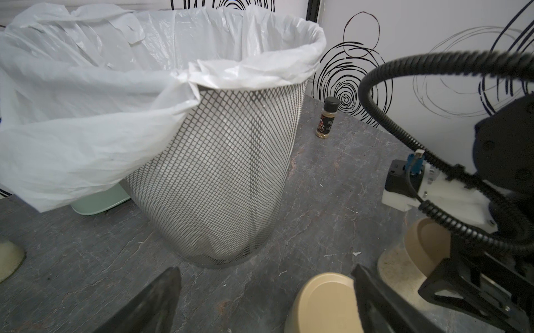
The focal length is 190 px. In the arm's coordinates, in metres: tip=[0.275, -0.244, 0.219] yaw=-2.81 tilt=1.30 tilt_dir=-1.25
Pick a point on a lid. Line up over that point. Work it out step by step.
Lid: pixel (327, 310)
Where the gripper would land: below the picture
Offset right in the picture ≈ 0.063 m
Offset up in the picture ≈ 0.008 m
Picture right, in the arm's axes = (cos(yaw), sin(yaw)) = (cos(-2.81), sin(-2.81)) = (-0.946, -0.326)
Picture up, in the arm's axes = (-sin(yaw), cos(yaw)) = (0.326, -0.946)
Move = offset right * picture right + offset up * picture up = 0.063 * (-0.946, -0.326) + 0.008 * (0.326, -0.946) = (-0.057, -0.028) m
New position = tip + move = (0.275, -0.244) + (-0.057, -0.028) = (0.218, -0.272) m
Distance to move = sqrt((-0.057)^2 + (-0.028)^2) = 0.064 m
Lined up already (within 0.02 m)? 0.064 >= 0.02, so no
